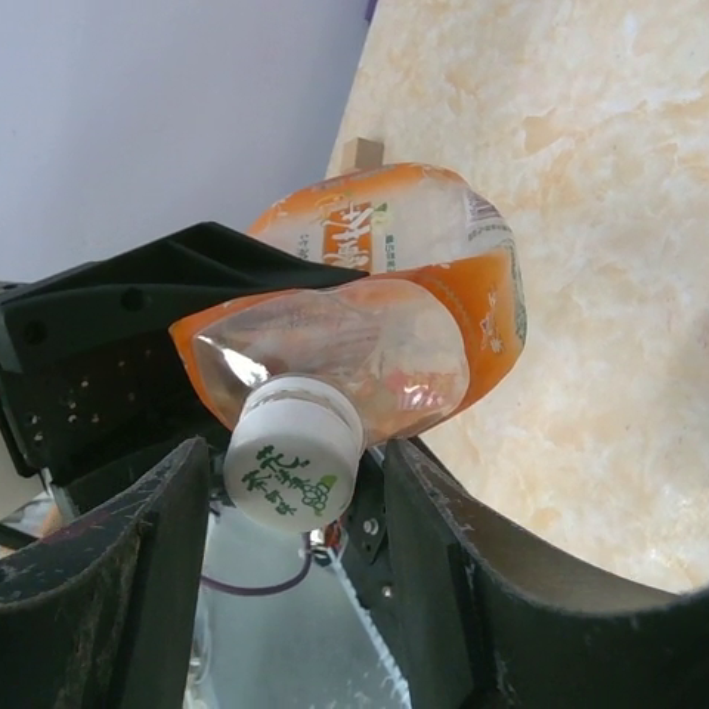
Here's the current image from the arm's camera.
The real width of the white cap at pixel <294, 449> is roughly twenty-eight millimetres.
The depth of the white cap at pixel <294, 449> is one hundred thirty-five millimetres.
